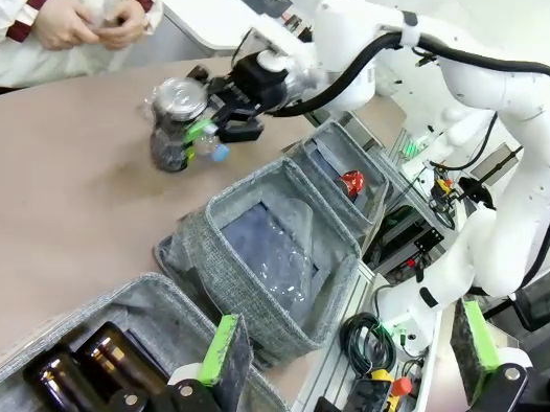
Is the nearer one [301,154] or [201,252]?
[201,252]

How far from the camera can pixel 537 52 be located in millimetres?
2083

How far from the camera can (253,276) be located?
40.6 cm

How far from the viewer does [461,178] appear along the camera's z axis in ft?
7.068

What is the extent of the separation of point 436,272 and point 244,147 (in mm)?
536

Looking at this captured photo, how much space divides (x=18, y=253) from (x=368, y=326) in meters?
0.763

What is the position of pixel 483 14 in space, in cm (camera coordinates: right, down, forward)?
(147.1, -137.6, 216.6)

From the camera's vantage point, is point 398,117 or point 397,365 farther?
point 398,117

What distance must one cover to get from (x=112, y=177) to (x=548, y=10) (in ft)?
9.582

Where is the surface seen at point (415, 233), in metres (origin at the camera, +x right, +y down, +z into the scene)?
(0.786, 0.152, 2.019)

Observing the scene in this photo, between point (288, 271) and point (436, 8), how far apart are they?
254.6cm

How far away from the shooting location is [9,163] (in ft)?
1.269

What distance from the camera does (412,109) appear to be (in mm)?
2495

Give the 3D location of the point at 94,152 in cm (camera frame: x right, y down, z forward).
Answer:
(-25.7, -7.8, 49.5)

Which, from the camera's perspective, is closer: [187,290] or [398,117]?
[187,290]

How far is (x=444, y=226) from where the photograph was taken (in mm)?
1698

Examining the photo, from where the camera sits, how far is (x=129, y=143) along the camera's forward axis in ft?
1.816

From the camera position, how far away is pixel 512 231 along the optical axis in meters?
0.604

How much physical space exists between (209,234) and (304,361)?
0.259 m

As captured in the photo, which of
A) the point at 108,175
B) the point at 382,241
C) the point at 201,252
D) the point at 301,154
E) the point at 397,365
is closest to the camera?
the point at 201,252

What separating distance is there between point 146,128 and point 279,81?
0.243m

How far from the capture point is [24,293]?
321mm

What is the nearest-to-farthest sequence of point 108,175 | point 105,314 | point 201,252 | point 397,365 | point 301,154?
point 105,314 → point 201,252 → point 108,175 → point 301,154 → point 397,365
